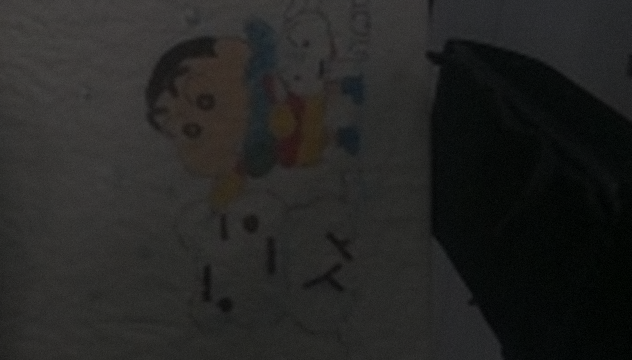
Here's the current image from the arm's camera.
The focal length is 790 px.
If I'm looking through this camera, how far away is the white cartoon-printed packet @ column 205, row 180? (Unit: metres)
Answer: Depth: 0.09 m.
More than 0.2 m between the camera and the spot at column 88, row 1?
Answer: no
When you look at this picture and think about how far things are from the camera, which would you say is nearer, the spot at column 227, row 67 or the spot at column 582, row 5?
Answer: Closer: the spot at column 227, row 67
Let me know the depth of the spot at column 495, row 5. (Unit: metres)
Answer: About 0.27 m from the camera.
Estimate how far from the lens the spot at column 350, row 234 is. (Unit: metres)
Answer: That's 0.09 m.
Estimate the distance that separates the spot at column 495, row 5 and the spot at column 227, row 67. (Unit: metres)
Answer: 0.19 m
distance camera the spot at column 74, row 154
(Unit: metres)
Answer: About 0.09 m from the camera.
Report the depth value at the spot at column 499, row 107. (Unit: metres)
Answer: 0.09 m, roughly.
